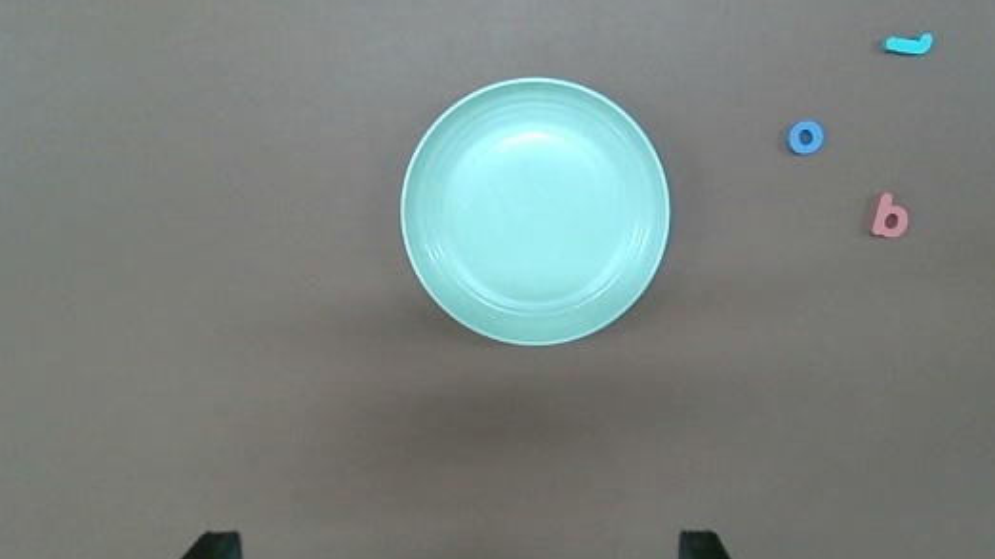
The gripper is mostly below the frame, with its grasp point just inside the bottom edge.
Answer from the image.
- alignment offset from the gripper axis to the plate seen at column 534, row 191: right by 2.9 cm and up by 8.4 cm
- the plate seen at column 534, row 191 forward separation from the gripper tips along the approach axis: 40.6 cm
